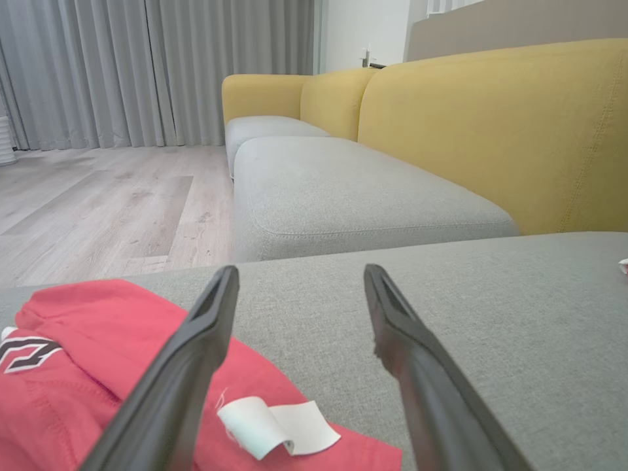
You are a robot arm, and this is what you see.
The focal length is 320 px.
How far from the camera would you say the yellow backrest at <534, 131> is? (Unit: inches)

27.3in

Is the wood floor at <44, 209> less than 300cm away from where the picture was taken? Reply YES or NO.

YES

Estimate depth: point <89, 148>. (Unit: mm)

2994mm

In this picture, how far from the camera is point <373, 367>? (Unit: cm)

21.2cm

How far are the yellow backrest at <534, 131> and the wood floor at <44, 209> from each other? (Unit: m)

1.967m

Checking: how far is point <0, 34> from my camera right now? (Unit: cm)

249.4cm

